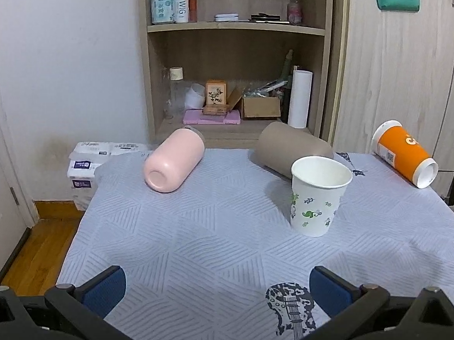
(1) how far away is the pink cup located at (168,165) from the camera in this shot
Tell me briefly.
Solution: The pink cup located at (168,165) sits about 37.6 centimeters away.
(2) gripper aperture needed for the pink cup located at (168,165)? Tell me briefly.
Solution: I'd estimate 5.9 centimeters.
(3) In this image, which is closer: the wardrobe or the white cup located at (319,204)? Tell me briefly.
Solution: Going with the white cup.
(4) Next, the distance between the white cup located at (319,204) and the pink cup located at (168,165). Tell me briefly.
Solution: Estimated: 19.6 centimeters.
